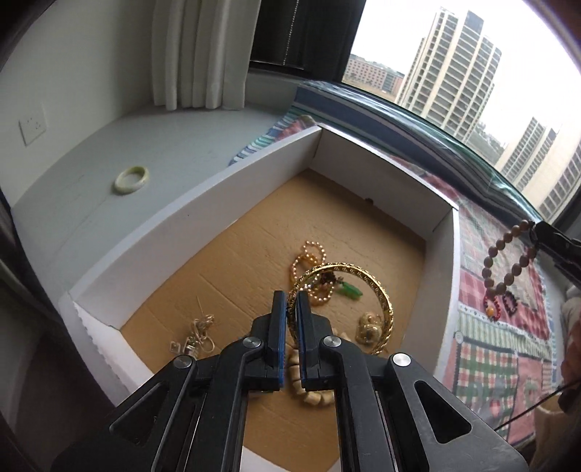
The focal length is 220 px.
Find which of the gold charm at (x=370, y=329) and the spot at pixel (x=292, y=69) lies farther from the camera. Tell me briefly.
The farther one is the spot at pixel (x=292, y=69).
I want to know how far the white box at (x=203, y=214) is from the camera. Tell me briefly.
The white box at (x=203, y=214) sits about 24.7 centimeters away.
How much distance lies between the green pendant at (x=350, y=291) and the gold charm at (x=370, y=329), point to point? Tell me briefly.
approx 5.9 centimeters
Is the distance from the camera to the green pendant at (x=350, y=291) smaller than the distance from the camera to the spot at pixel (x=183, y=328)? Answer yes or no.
no
